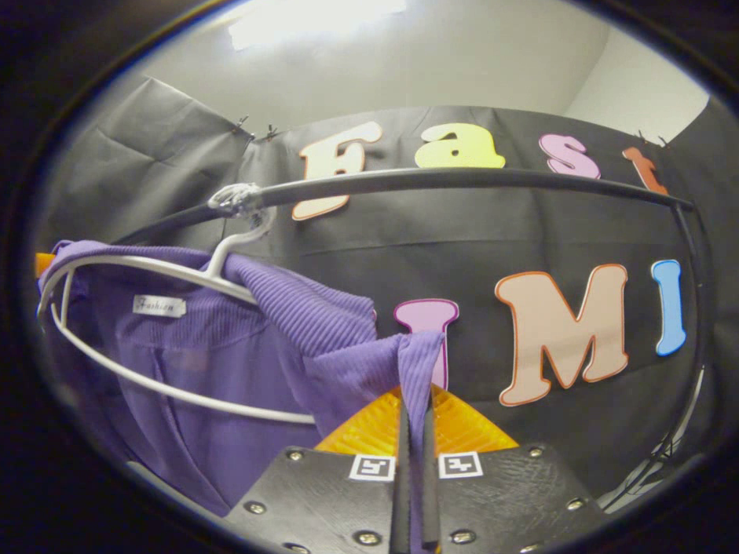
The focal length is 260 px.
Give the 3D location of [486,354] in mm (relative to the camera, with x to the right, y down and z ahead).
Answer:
(211, 164, 409)

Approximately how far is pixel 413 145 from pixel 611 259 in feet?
2.048

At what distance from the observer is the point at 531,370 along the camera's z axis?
373 mm

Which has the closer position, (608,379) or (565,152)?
(608,379)

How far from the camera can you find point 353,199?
1.924 feet

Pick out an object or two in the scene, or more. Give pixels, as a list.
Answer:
- small white label (159, 306)
- white hanger (169, 385)

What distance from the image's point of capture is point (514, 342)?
392 millimetres

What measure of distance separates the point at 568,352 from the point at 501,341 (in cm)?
15.1

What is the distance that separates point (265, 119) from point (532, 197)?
104.1 cm

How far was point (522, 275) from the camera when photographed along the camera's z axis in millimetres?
401

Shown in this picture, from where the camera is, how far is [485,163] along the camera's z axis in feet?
1.767

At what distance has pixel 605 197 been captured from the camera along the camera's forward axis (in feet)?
1.390

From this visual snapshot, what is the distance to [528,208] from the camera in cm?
46.8

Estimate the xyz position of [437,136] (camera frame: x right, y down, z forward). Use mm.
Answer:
(179, -471, 611)

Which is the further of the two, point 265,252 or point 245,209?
point 265,252

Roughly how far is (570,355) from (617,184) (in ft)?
1.281

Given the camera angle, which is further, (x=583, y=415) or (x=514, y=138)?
(x=514, y=138)

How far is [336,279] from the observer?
0.536 metres
